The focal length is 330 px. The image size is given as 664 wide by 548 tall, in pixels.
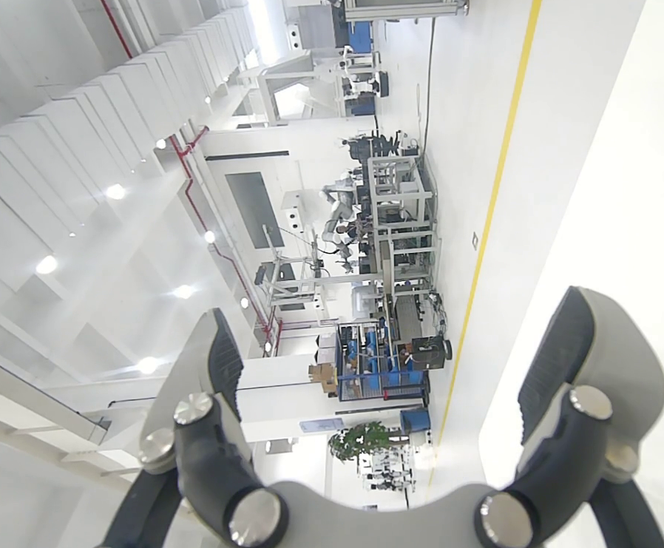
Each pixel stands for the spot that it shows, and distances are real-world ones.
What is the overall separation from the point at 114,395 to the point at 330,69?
6054mm

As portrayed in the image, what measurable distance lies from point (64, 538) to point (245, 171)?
19.727 ft

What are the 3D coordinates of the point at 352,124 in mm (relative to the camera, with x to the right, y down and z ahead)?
(455, -2858, 6435)

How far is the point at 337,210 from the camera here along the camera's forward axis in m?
4.151

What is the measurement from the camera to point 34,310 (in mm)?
3923

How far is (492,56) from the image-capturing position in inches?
83.53

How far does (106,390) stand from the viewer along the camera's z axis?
482.6 cm

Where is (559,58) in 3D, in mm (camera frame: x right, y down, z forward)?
(1051, -991, 1396)

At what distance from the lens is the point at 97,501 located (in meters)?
4.918

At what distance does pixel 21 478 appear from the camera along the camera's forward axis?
4.234m

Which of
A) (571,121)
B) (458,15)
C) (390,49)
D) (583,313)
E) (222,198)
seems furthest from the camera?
(222,198)

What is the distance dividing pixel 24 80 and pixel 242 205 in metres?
4.157

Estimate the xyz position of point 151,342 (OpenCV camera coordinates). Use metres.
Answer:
(-2.713, 1.079, 5.594)

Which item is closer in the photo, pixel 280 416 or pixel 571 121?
pixel 571 121

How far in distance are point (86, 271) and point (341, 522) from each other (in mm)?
5113

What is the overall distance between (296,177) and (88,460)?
5.436 metres

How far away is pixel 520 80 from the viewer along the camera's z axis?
1.771m

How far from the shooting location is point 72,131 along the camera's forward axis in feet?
10.061

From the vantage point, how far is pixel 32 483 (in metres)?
4.339

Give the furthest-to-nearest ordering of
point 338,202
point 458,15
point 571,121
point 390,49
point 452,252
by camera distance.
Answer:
point 390,49 → point 338,202 → point 452,252 → point 458,15 → point 571,121

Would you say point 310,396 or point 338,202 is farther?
point 310,396

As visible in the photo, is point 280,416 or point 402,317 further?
point 280,416

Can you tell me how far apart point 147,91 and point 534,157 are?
3.779 metres
